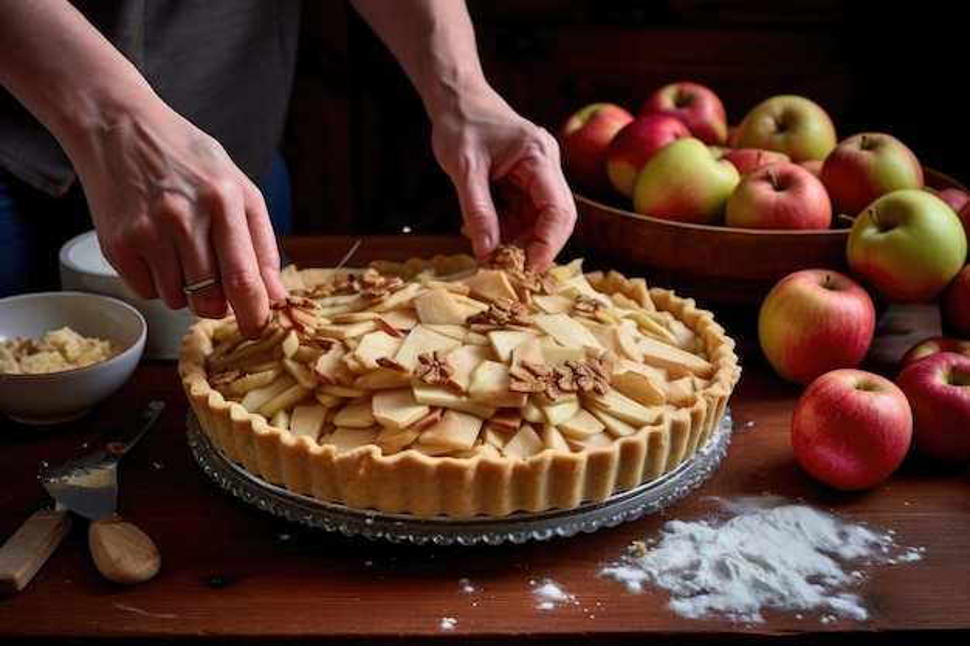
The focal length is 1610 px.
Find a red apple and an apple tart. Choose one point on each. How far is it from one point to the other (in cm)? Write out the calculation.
Red apple: at (851, 429), depth ~ 94.5 cm
Apple tart: at (462, 388), depth ~ 90.7 cm
Difference across the image ~ 23.0 cm
Depth difference = 94.5 - 90.7 = 3.8 cm
Distance = sqrt(difference across the image**2 + depth difference**2) = sqrt(23.0**2 + 3.8**2) = 23.3 cm
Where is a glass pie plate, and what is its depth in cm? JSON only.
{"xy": [471, 525], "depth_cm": 87.9}
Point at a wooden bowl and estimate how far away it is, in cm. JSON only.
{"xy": [707, 253], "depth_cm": 113.8}
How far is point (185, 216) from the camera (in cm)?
87.0
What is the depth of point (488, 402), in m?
0.903
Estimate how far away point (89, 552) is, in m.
0.882
